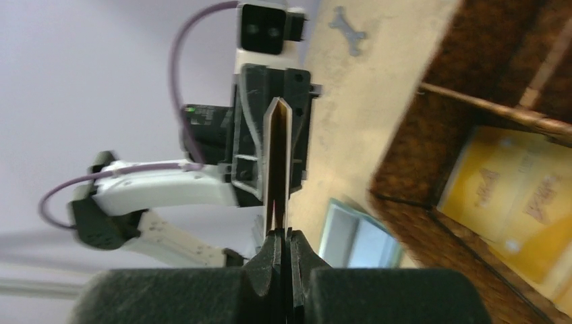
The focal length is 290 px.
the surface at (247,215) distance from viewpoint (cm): 94
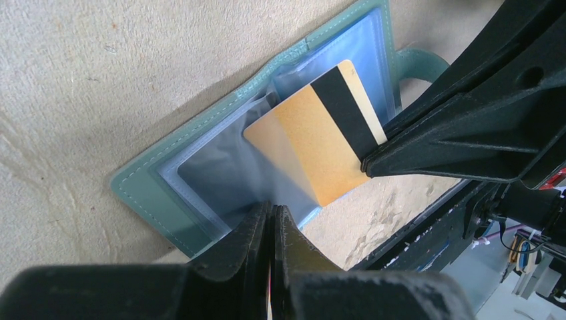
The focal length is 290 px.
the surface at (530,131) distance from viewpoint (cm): 14
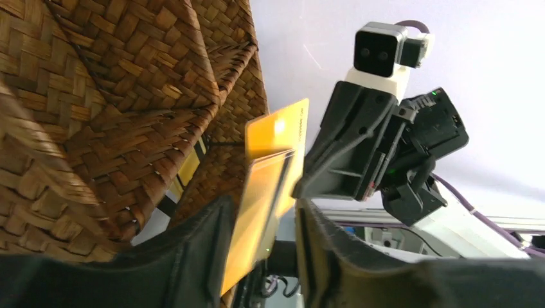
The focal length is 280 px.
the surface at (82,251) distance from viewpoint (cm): 10
